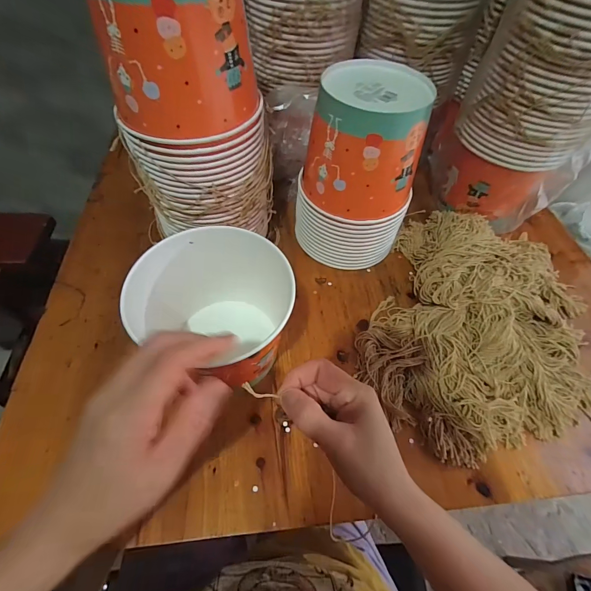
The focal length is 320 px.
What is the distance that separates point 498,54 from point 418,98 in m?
0.154

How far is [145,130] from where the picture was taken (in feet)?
1.076

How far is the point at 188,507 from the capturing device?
0.332 meters

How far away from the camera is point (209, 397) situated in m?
0.201

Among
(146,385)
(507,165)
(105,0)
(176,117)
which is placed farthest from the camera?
(507,165)

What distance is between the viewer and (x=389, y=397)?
0.393m

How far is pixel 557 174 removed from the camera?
18.04 inches

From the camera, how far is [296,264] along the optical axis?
1.659ft

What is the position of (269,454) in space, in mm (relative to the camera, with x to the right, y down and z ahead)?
(-29, 176, 359)

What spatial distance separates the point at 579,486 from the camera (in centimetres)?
35.1

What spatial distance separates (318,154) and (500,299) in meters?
0.296

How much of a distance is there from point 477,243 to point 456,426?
266 millimetres

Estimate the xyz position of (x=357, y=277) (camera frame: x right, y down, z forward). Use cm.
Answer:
(9.6, -2.9, 50.2)

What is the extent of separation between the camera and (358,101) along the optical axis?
0.355 metres

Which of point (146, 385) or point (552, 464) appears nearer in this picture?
point (146, 385)

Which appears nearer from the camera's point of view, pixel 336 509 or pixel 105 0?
pixel 105 0

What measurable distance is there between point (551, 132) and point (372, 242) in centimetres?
25.6

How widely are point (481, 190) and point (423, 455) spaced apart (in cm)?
40.5

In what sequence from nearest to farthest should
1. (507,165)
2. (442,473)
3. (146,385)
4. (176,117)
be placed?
(146,385), (176,117), (442,473), (507,165)

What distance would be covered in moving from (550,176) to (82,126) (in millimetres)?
977

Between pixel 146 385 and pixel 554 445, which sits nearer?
pixel 146 385

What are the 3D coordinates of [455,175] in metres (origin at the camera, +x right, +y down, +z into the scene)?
(0.264, -0.198, 0.534)

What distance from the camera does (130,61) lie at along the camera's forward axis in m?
0.282
